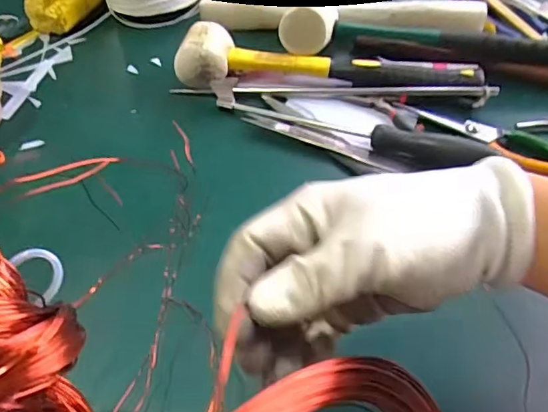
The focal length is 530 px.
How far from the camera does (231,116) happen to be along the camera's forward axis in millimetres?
490

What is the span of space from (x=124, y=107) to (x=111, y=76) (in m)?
0.057

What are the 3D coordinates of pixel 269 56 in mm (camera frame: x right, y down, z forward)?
(-5, -145, 513)

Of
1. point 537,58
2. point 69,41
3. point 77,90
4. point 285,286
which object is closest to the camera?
point 285,286

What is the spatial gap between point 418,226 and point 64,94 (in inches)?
17.50

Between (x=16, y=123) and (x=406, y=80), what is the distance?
0.378 m

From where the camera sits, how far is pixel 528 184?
226mm

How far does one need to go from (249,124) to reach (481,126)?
0.201 meters

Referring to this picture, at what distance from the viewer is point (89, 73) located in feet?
1.852

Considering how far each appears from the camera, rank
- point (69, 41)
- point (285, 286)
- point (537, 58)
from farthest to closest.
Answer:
point (69, 41) → point (537, 58) → point (285, 286)

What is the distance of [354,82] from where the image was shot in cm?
50.7

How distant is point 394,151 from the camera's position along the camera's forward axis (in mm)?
441

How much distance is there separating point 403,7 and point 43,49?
39.9cm

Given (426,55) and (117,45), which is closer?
(426,55)

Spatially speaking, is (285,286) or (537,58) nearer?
(285,286)

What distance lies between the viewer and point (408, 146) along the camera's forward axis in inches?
17.27

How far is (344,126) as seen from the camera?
471 millimetres

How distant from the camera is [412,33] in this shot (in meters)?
0.514

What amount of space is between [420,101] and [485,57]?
0.079 meters

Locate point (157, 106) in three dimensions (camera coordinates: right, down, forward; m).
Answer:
(-0.114, -0.097, 0.518)

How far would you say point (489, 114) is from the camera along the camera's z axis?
0.463 metres

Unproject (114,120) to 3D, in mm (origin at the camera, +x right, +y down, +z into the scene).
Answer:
(-154, -83, 510)
